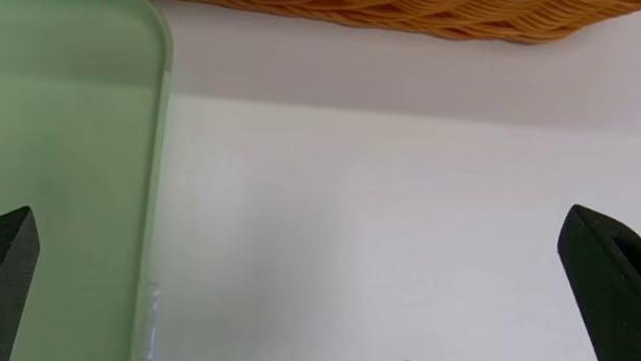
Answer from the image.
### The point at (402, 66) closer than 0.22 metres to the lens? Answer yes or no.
no

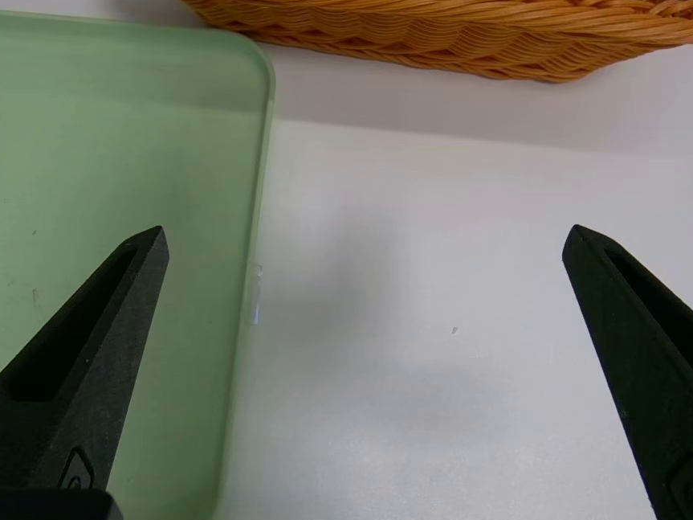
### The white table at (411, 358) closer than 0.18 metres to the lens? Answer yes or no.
no

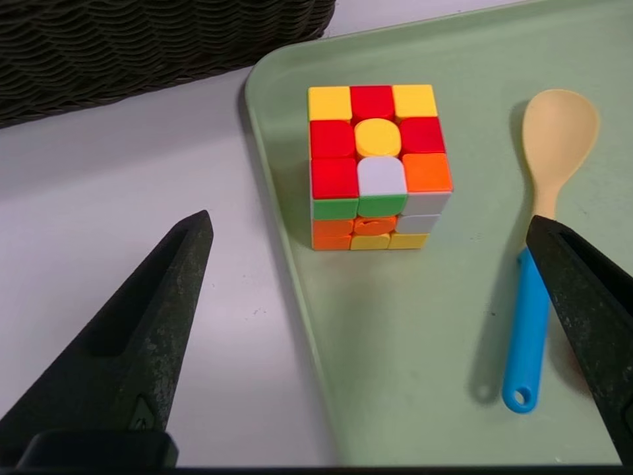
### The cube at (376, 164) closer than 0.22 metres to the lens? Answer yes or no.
yes

